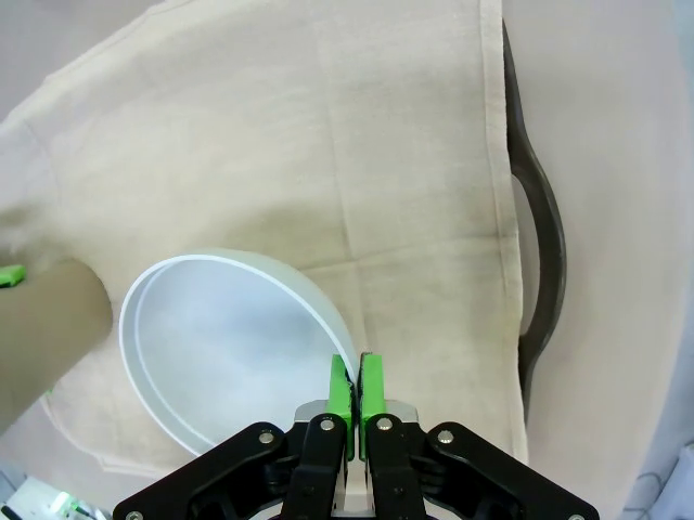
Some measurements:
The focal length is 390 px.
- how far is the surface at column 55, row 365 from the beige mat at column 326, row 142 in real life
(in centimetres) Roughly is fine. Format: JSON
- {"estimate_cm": 21}
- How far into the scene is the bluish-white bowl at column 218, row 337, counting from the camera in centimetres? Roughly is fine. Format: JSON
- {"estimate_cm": 18}
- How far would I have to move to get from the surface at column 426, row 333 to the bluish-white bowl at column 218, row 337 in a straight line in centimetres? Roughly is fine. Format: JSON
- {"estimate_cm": 11}
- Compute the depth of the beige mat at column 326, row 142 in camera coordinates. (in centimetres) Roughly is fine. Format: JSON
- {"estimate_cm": 19}
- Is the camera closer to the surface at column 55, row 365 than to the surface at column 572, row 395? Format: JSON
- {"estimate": true}
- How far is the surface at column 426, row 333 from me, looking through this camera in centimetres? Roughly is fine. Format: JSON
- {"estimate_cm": 21}
